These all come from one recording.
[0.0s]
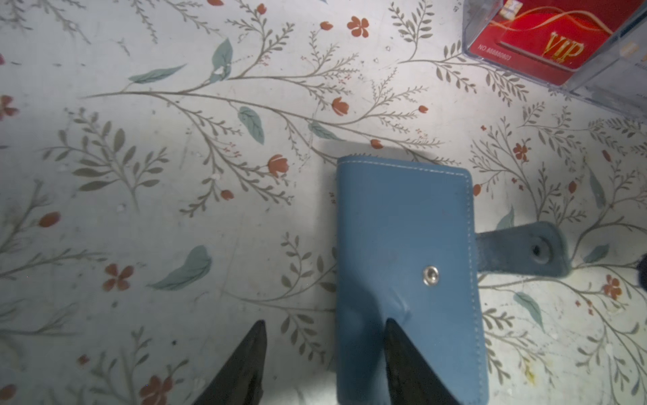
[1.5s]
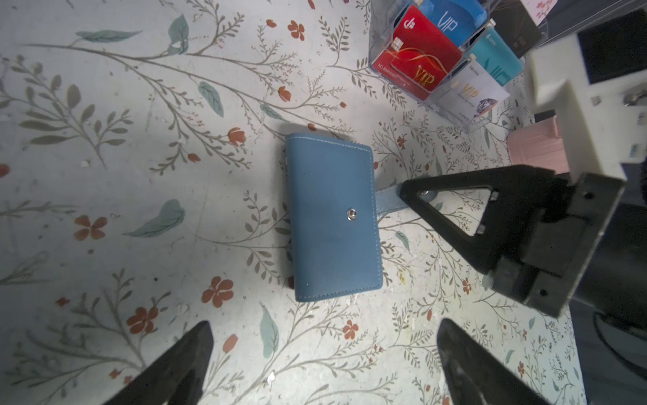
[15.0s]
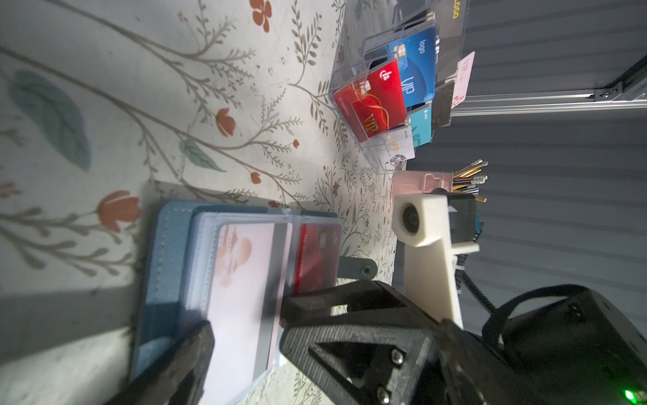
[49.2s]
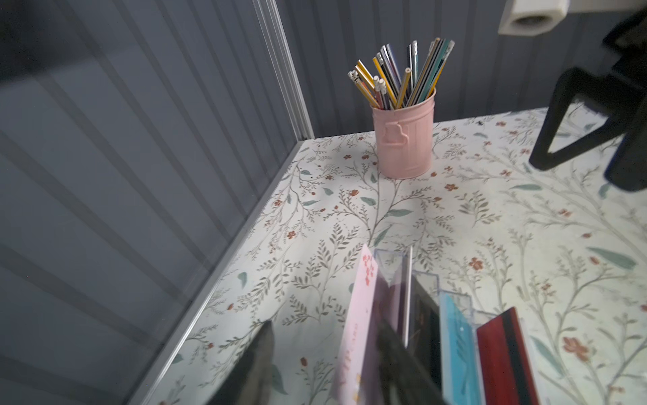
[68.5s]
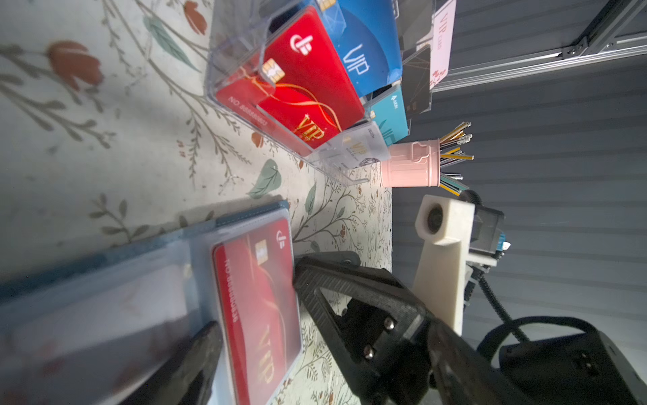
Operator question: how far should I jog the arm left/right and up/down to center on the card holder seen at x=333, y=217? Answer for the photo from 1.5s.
8 millimetres to the right / 8 millimetres up
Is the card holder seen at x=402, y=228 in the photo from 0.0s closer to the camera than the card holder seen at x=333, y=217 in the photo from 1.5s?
yes
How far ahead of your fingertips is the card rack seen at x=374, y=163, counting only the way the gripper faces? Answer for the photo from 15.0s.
266 millimetres
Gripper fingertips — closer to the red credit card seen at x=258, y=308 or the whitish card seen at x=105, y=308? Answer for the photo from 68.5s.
the red credit card
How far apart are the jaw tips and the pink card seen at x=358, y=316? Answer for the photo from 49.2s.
57 millimetres
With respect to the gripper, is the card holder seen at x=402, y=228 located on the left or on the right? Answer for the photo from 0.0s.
right
